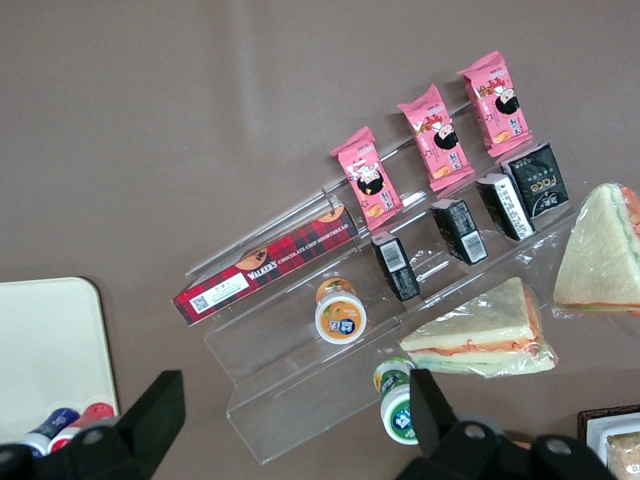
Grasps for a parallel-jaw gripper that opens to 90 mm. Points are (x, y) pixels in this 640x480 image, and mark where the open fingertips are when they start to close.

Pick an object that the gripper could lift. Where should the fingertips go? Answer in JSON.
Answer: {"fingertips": [[330, 165], [393, 179]]}

